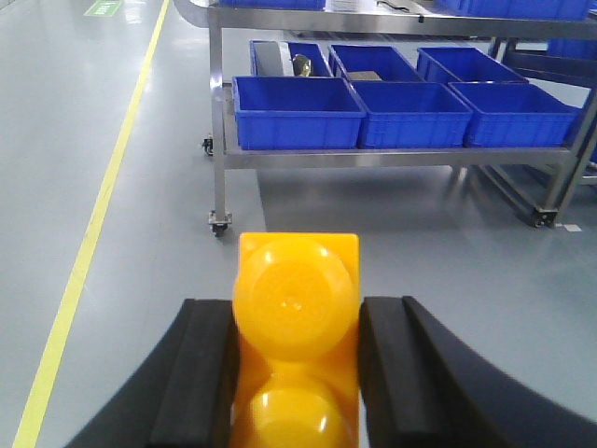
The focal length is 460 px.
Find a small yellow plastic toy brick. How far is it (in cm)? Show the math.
Pixel: (295, 305)
Edge pixels: (241, 340), (357, 341)
Size in pixels = sqrt((357 - 241)**2 + (341 - 340)**2) = 116 px
Actual size ~ 2.6 cm
Distance = focal length * actual size / size in pixels = 460 * 2.6 / 116 = 10.3 cm
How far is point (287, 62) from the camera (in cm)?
209.5
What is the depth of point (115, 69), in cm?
343.1
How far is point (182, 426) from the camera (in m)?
0.073
